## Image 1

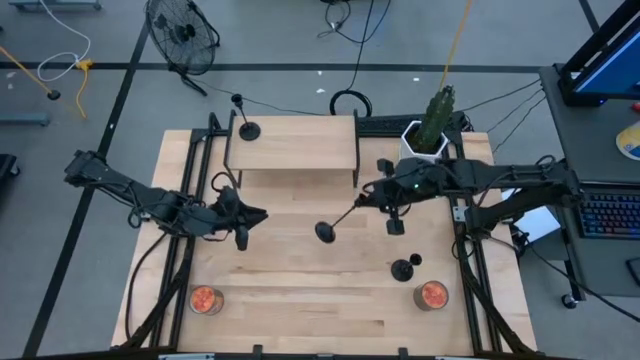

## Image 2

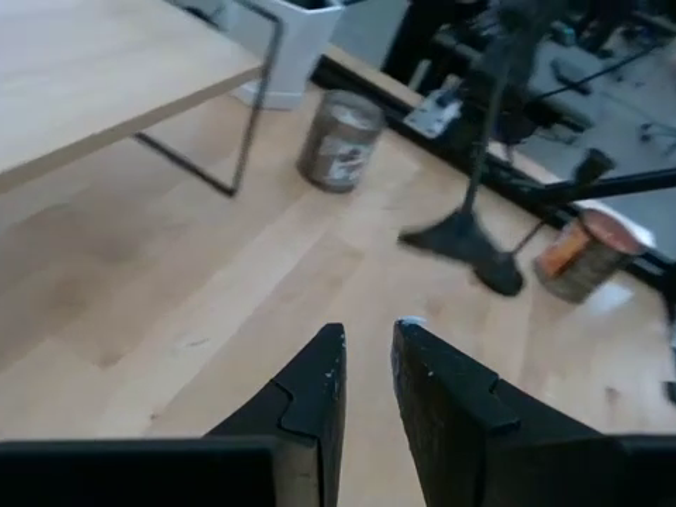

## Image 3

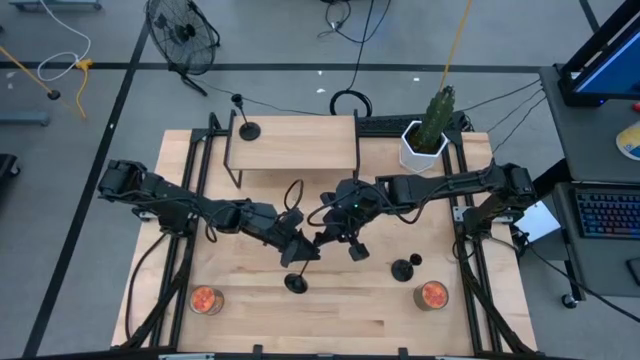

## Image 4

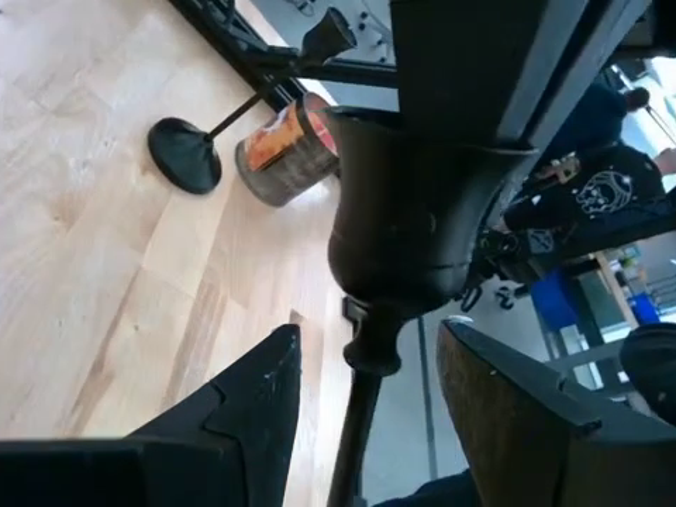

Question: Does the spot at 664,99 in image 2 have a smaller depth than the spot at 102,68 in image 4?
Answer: No

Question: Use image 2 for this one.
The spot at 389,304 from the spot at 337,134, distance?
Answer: 0.185 m

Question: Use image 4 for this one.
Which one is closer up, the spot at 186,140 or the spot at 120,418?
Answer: The spot at 120,418

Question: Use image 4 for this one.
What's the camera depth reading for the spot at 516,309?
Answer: 4.046 m

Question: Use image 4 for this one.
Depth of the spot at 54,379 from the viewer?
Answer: 0.226 m

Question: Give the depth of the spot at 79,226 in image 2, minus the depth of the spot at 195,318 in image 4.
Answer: 0.051 m

